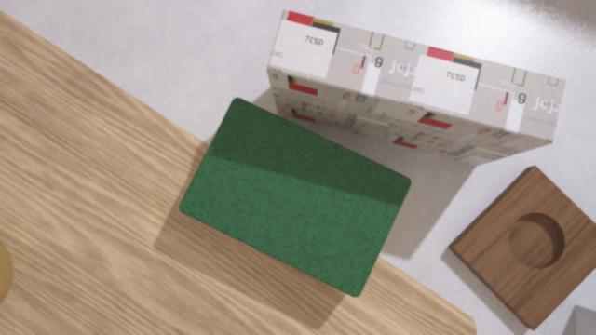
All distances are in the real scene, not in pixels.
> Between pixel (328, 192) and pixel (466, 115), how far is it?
3 inches
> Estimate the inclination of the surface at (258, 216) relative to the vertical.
90 degrees
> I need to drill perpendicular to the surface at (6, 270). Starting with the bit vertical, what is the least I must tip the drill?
85 degrees
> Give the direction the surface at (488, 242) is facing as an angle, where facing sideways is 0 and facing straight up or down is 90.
90 degrees
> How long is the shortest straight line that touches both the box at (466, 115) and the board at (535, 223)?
1 inch
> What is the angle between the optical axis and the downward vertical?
6 degrees
